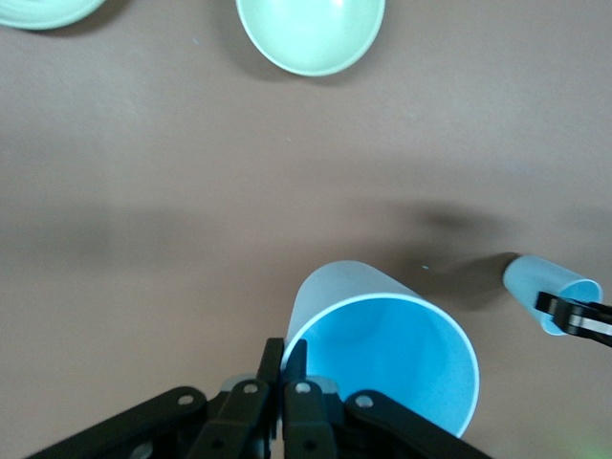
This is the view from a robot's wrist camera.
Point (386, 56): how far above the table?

roughly 0 millimeters

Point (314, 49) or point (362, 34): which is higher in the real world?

point (362, 34)

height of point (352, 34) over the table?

roughly 31 millimeters

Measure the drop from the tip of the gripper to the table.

roughly 289 millimeters

